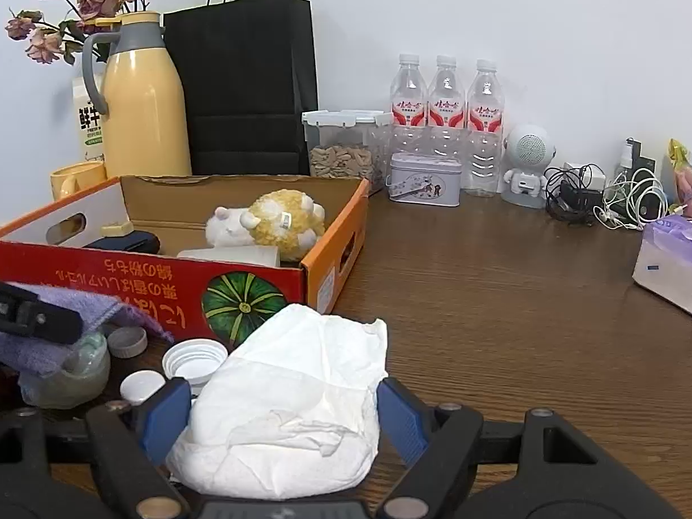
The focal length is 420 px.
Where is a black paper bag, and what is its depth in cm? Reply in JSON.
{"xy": [244, 57], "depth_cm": 60.3}
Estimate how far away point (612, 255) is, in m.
0.408
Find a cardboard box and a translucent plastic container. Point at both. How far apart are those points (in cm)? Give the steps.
Cardboard box: pixel (215, 300), depth ≈ 26.4 cm
Translucent plastic container: pixel (347, 144), depth ≈ 59.0 cm
Gap across the image ≈ 25.6 cm
Depth gap = 59.0 − 26.4 = 32.6 cm
Distance = √(gap across the image² + depth gap²) = √(25.6² + 32.6²) = 41.5 cm
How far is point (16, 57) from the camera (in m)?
0.875
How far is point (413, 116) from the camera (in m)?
0.610
